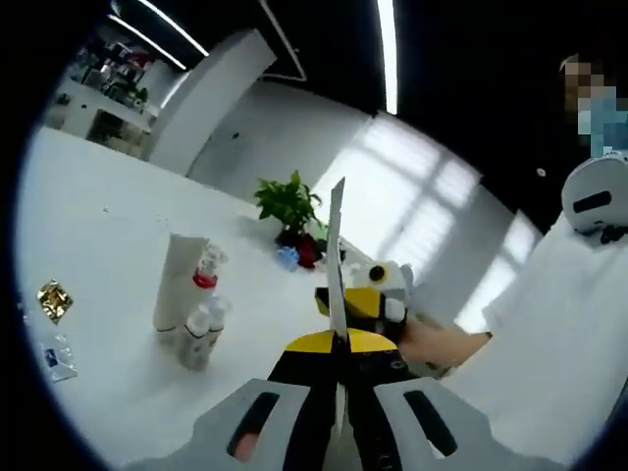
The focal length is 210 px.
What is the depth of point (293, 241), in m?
1.095
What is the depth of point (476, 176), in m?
2.074
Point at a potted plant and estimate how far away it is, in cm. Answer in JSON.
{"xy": [287, 201], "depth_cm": 105.5}
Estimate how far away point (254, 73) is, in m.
1.969
